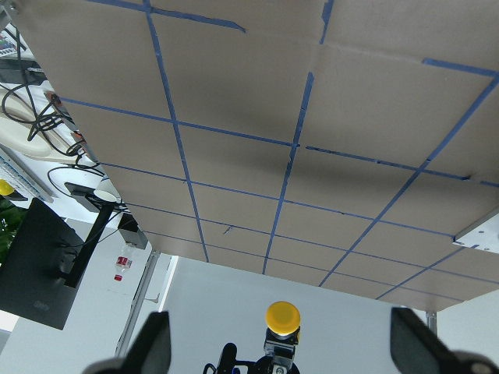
tool tip to the cap at [283, 315] along axis: 31.5 cm
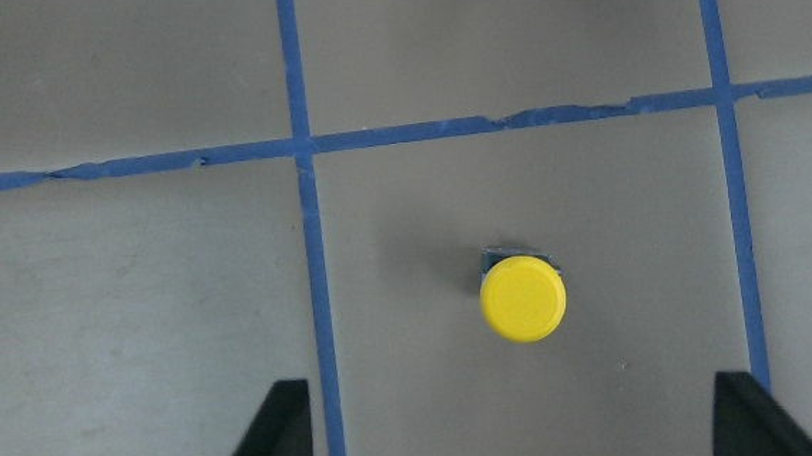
tool tip to the cap at [523, 294] along axis: 13.5 cm
